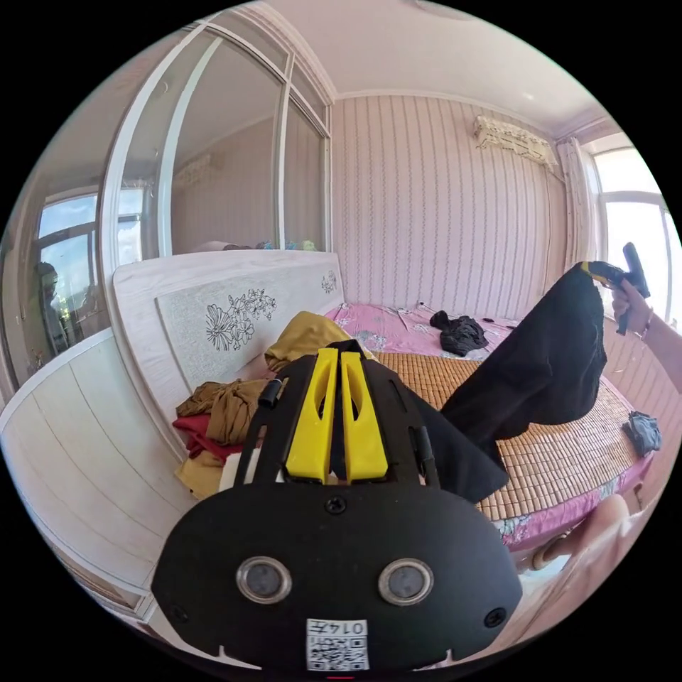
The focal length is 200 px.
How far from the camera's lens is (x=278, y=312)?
105.2cm

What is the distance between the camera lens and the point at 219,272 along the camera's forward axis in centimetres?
65.9

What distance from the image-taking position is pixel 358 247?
6.857 ft

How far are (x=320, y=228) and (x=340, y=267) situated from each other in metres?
0.51

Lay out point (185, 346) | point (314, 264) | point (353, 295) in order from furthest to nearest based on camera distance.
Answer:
1. point (353, 295)
2. point (314, 264)
3. point (185, 346)

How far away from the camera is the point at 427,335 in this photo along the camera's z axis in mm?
1440

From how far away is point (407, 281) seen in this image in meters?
2.13

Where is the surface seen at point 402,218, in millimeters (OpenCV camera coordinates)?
(627, -1378, 1828)

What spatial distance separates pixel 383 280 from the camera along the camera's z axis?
2.19 m

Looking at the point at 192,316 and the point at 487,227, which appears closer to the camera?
the point at 192,316

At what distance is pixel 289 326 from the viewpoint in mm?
758

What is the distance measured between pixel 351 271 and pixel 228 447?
2188 millimetres

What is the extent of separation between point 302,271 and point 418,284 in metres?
1.38

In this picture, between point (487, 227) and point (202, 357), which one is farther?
point (487, 227)

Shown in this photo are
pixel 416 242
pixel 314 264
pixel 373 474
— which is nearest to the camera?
pixel 373 474

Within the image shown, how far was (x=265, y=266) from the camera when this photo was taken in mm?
945

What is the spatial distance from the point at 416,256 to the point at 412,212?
0.49 metres

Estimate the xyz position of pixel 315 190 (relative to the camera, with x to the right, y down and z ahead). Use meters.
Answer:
(-0.312, -1.755, 1.827)

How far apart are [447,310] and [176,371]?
244.1 centimetres

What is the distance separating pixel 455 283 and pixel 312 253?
5.211ft

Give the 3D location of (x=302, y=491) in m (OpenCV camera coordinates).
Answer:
(-0.012, 0.042, 0.050)

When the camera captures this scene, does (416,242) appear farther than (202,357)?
Yes

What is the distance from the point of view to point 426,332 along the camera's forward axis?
148.9cm
